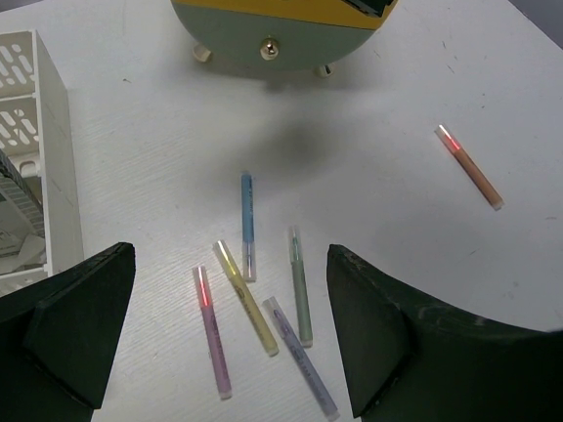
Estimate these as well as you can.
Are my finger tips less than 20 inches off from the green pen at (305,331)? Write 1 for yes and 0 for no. 1
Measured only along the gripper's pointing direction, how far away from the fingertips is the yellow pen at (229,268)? roughly 4.4 inches
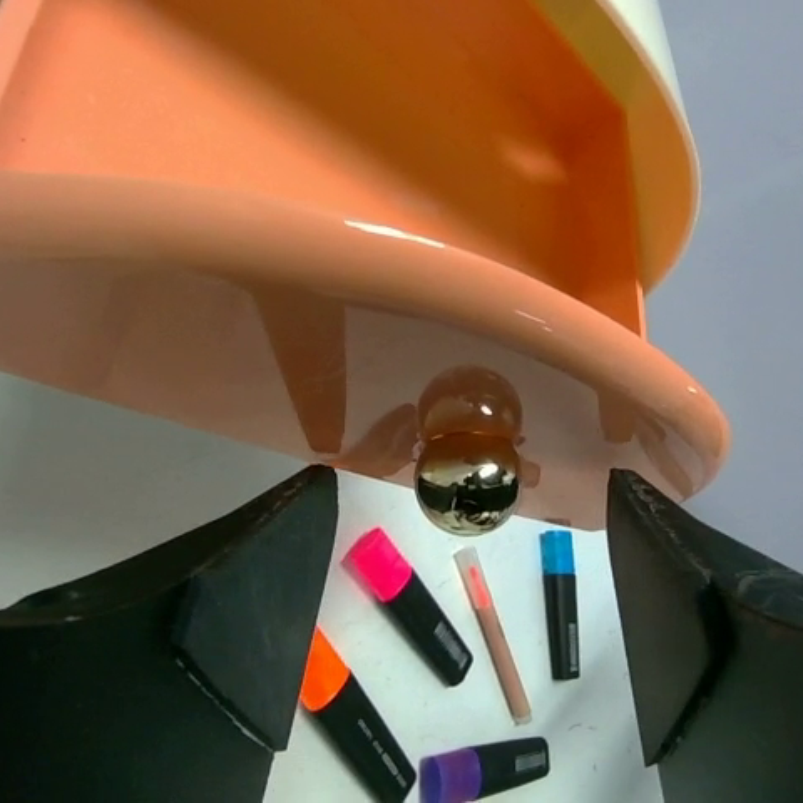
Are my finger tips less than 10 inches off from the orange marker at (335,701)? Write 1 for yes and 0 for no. 1
